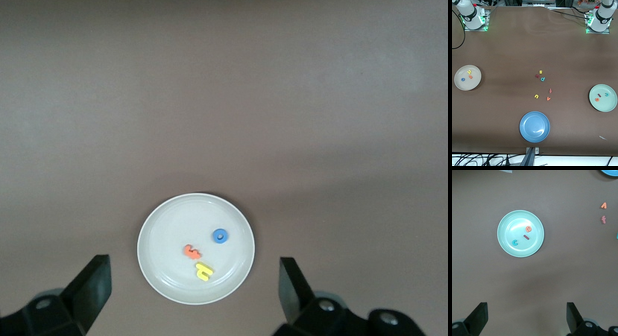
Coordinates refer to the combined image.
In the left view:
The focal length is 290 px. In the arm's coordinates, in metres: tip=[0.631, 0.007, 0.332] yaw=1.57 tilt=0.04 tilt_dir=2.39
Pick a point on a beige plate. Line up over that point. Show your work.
Beige plate: pixel (163, 236)
Going straight down, the gripper lands at: (202, 176)
Error right in the picture ≈ -0.069 m
Error up in the picture ≈ -0.104 m
Picture right, in the arm's axes = (cos(yaw), sin(yaw)) = (cos(1.57), sin(1.57)) = (0.001, 1.000)
Picture up, in the arm's axes = (-sin(yaw), cos(yaw)) = (-1.000, 0.001)
Move = error right × picture right + error up × picture up = -0.069 × (0.001, 1.000) + (-0.104) × (-1.000, 0.001) = (0.104, -0.069) m
Goal = tip + move = (0.631, 0.007) + (0.104, -0.069) = (0.735, -0.062) m
Distance to move = √(0.104² + (-0.069)²) = 0.125 m
Lined up before moving (within 0.02 m)? 0.125 ≥ 0.02, so no
